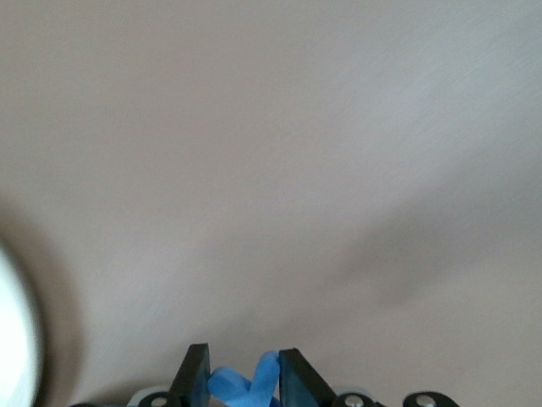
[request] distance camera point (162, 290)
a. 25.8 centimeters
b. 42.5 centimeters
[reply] a.
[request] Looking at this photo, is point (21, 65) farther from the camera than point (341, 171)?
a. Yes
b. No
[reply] a.
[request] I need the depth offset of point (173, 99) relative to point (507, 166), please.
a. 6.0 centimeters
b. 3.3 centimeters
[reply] b.
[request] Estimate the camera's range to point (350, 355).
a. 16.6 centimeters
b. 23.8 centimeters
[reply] b.
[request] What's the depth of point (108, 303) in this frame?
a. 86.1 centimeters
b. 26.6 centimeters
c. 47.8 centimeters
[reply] b.
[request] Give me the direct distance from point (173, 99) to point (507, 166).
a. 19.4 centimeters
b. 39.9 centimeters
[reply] a.
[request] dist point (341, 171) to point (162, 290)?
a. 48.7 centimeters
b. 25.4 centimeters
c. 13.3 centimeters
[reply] c.
